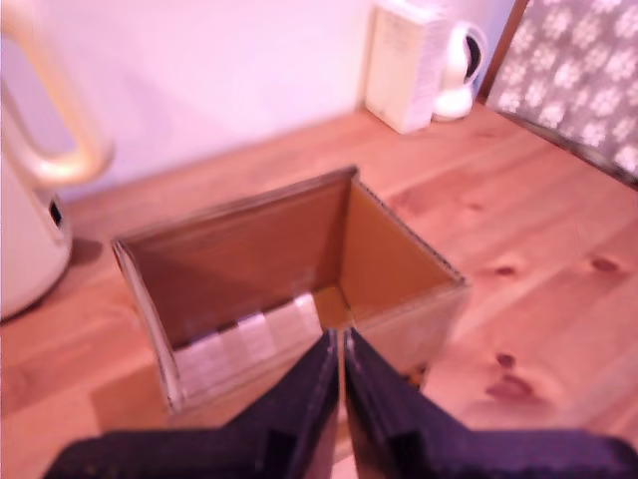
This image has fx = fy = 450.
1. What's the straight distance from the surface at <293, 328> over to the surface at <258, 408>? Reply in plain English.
Around 248 millimetres.
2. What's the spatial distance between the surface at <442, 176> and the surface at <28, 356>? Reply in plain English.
Estimated: 477 millimetres.
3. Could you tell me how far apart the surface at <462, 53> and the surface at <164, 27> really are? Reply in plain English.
Roughly 365 millimetres.
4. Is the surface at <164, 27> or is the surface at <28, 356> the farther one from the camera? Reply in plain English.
The surface at <164, 27> is further.
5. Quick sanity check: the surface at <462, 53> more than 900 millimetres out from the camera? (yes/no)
no
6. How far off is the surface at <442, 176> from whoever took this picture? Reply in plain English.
I'd estimate 572 millimetres.
